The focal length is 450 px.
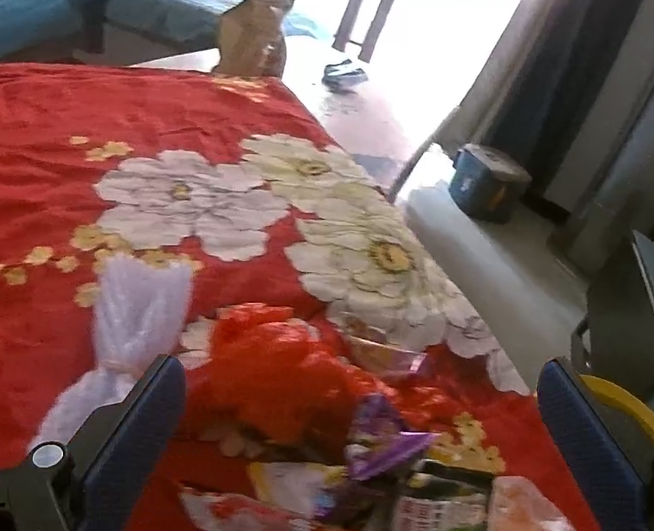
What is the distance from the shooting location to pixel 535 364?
1246 mm

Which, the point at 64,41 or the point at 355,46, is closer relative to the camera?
the point at 64,41

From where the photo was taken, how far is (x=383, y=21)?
7.269 feet

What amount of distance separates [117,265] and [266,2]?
87.6 cm

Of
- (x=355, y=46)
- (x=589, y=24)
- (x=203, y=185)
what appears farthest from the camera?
(x=355, y=46)

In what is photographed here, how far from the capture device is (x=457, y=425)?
0.27 metres

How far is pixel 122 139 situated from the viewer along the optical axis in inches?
15.95

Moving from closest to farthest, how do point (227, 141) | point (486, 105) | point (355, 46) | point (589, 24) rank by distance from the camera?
1. point (227, 141)
2. point (589, 24)
3. point (486, 105)
4. point (355, 46)

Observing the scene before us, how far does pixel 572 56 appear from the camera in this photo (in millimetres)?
1582

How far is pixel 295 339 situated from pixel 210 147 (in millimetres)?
316

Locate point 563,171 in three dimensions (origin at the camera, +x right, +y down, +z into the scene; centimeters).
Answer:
(114.1, -44.8, 193.4)

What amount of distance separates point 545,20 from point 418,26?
3.551 ft

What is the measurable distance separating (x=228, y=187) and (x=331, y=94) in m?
0.88

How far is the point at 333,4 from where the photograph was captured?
7.515ft

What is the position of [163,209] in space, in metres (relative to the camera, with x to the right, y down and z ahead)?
(-0.132, -0.044, 0.346)

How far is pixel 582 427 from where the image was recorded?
82 millimetres

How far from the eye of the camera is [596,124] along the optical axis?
1.75m

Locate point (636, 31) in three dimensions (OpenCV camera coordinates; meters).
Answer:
(1.355, -1.027, 1.444)

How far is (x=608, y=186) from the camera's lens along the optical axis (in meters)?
1.62

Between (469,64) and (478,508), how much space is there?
8.501 ft

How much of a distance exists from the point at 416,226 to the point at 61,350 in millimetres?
1521

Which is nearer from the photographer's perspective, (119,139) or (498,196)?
(119,139)

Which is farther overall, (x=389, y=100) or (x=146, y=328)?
(x=389, y=100)
